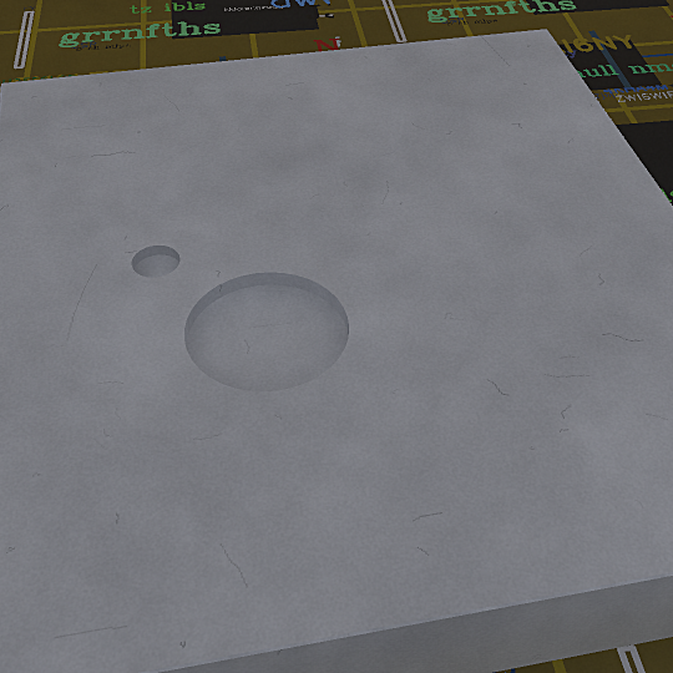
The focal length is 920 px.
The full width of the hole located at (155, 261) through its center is 1.3 cm.
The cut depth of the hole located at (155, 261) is 0.4 cm.
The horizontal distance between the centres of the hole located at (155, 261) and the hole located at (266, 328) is 4.1 cm.
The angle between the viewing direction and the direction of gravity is 43°.
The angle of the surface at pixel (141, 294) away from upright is 90°.
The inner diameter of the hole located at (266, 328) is 4.2 cm.
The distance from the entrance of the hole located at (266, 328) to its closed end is 0.5 cm.
